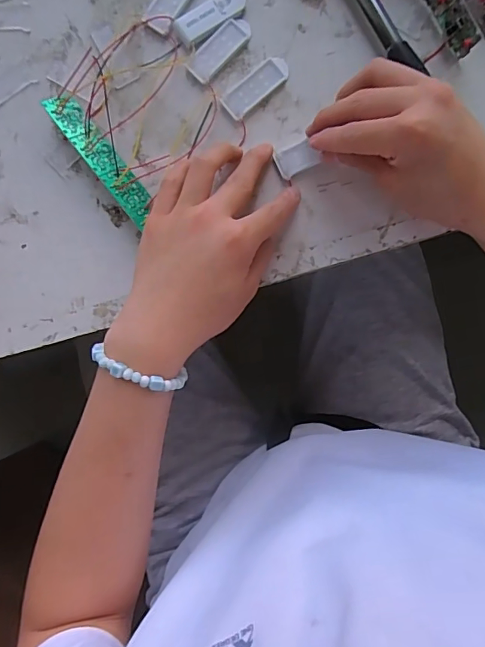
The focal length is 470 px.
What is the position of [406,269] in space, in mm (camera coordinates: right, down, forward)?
(175, -57, 499)

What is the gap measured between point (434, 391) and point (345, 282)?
0.490 ft

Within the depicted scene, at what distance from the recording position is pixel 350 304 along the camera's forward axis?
0.498 metres

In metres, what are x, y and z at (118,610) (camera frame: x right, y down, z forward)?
(-0.087, 0.201, 0.326)

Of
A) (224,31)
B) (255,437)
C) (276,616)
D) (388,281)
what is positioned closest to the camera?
(276,616)

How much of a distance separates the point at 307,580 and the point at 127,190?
280 mm

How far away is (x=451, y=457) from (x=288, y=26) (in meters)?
0.357

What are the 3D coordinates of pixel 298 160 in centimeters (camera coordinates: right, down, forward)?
(4.2, -12.3, 35.4)

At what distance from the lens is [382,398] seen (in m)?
0.489

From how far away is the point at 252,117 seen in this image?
1.170 ft

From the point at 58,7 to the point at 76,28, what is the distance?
21 millimetres

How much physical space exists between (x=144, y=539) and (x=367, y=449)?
0.199 meters

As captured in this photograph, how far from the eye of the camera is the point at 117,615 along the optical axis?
0.326 metres

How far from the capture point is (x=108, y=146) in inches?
13.66

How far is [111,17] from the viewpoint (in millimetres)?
359

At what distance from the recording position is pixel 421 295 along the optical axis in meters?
0.499

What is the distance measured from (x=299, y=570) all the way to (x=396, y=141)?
0.834 ft

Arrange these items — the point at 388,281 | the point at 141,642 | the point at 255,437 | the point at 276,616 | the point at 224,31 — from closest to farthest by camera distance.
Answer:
1. the point at 276,616
2. the point at 141,642
3. the point at 224,31
4. the point at 388,281
5. the point at 255,437

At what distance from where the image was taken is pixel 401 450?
389 millimetres

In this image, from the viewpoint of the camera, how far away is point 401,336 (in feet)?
1.596

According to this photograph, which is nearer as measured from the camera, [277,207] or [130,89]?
[277,207]

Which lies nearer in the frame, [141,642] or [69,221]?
[141,642]
